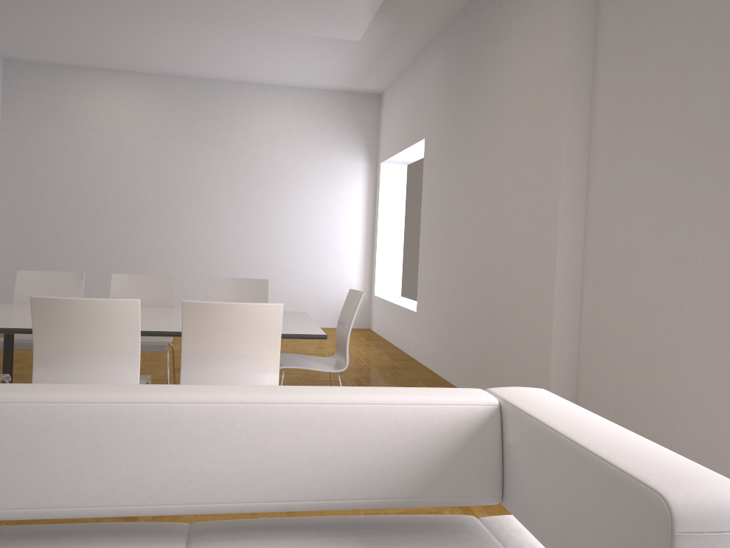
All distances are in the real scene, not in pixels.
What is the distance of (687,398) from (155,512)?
2633 mm

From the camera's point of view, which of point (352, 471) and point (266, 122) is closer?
point (352, 471)

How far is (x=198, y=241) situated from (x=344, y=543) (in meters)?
8.17

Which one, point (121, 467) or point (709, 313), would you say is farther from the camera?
point (709, 313)

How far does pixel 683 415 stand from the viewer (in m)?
3.17

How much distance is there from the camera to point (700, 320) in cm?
308

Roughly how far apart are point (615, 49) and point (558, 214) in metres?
1.03

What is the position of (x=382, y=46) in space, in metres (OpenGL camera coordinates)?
(0.20, 2.58, -7.35)

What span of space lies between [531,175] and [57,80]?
7145 millimetres

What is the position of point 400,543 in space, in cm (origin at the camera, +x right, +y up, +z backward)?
(8, -63, -155)

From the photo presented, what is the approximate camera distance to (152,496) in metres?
1.45

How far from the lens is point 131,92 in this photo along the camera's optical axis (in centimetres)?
903

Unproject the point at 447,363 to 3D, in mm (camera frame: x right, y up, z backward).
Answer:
(779, -836, -6153)

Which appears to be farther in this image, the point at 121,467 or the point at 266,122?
the point at 266,122

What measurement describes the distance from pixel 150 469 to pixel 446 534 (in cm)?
73

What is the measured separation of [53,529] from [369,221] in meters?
8.37

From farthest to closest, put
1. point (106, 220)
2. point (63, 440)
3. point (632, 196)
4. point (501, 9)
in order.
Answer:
point (106, 220) → point (501, 9) → point (632, 196) → point (63, 440)

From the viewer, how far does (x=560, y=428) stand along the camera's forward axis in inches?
54.7

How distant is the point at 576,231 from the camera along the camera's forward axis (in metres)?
4.14

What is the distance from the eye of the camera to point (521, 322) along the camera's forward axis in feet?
15.1

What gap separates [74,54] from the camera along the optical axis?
831 cm

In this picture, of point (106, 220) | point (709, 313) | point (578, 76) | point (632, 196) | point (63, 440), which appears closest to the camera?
point (63, 440)

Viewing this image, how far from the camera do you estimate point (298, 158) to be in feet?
31.2
